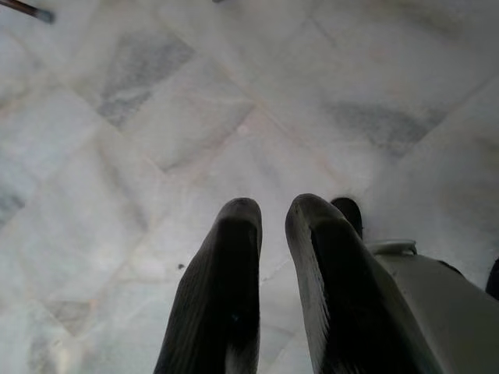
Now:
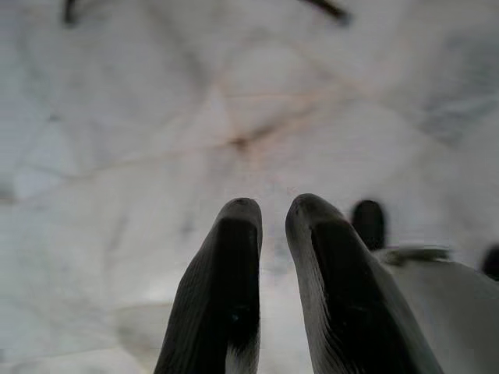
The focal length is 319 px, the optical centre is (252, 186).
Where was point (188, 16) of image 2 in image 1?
out of view
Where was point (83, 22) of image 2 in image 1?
out of view
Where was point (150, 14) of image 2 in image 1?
out of view
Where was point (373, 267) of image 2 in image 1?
on the gripper
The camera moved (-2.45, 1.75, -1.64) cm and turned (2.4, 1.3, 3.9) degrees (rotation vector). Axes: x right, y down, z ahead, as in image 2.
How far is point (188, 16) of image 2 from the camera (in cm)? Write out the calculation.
Same point in image 1: out of view, so can't triangulate
Estimated depth ≈ 74.7 cm
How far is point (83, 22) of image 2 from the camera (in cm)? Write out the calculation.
Same point in image 1: out of view, so can't triangulate
Estimated depth ≈ 77.6 cm
